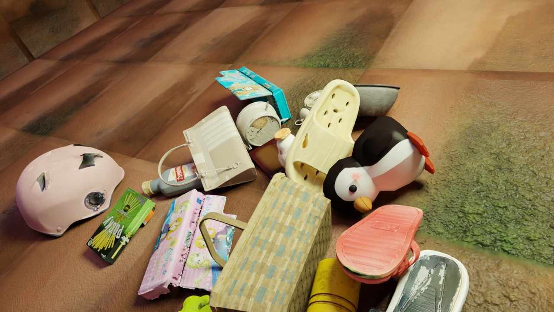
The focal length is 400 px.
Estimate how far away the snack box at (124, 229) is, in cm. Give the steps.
Edge pixels: (145, 196), (100, 256)
Physical size parallel to the image plane: about 16.2 cm
Size in pixels = sqrt((145 - 100)^2 + (256 - 196)^2) = 75 px
Depth = focal length * physical size / size in pixels = 400 * 16.2 / 75 = 86.4 cm
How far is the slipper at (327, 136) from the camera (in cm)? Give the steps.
Edge pixels: (353, 85), (302, 185)
Physical size parallel to the image plane: about 22.1 cm
Size in pixels = sqrt((353 - 302)^2 + (185 - 85)^2) = 112 px
Depth = focal length * physical size / size in pixels = 400 * 22.1 / 112 = 78.9 cm
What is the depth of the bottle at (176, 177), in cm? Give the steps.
Edge pixels: (142, 190), (196, 175)
Physical size parallel to the image plane: about 13.3 cm
Size in pixels = sqrt((196 - 142)^2 + (190 - 175)^2) = 56 px
Depth = focal length * physical size / size in pixels = 400 * 13.3 / 56 = 95.0 cm
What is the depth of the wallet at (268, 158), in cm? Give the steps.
Edge pixels: (256, 148), (271, 177)
Physical size parallel to the image plane: about 7.6 cm
Size in pixels = sqrt((271 - 256)^2 + (177 - 148)^2) = 33 px
Depth = focal length * physical size / size in pixels = 400 * 7.6 / 33 = 92.1 cm
